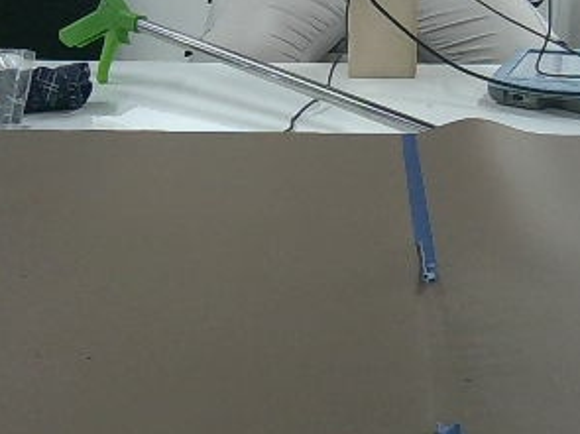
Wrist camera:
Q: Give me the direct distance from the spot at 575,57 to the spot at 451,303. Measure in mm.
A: Straight line: 876 mm.
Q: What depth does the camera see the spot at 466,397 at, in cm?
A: Depth: 34.6 cm.
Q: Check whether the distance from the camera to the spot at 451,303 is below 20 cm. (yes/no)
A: No.
